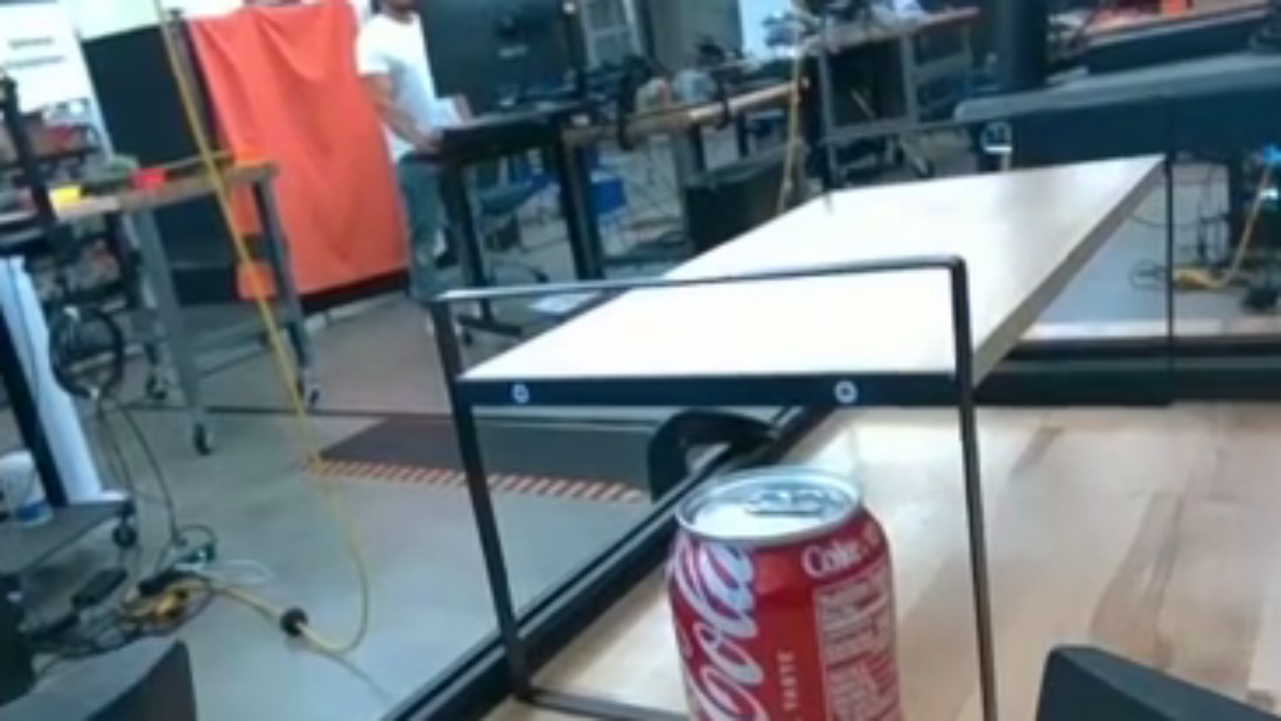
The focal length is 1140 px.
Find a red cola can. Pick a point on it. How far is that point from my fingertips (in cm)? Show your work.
Where the fingertips would meet: at (622, 693), depth ≈ 11.0 cm
Red cola can: at (789, 684), depth ≈ 31.7 cm
Ahead = object depth - fingertip depth = 31.7 - 11.0 = 20.7 cm
Right of the fingertips ≈ 6.6 cm
Down from the fingertips ≈ 3.4 cm
Distance = √(ahead² + right² + down²) = √(20.7² + 6.6² + 3.4²) = 22.0 cm
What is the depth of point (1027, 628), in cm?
47.1
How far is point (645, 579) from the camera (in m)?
0.579
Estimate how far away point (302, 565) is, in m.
3.084
